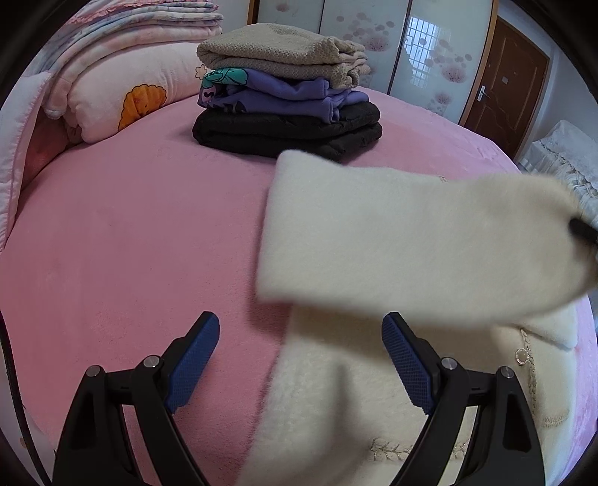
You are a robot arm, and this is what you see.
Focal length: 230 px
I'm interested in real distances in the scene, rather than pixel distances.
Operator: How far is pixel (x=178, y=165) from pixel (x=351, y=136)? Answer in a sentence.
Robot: It comes to 0.280 metres.
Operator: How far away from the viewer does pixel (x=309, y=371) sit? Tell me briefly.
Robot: Depth: 0.139 metres.
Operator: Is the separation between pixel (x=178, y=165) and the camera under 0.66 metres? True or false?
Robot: True
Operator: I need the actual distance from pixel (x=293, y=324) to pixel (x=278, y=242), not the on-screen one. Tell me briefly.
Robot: Straight line: 0.063 metres.
